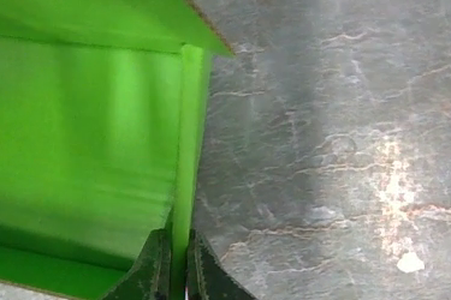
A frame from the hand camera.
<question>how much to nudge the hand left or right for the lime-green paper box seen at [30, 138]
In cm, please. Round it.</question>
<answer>left 5</answer>
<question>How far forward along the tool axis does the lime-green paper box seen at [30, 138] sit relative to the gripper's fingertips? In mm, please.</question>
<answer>35</answer>
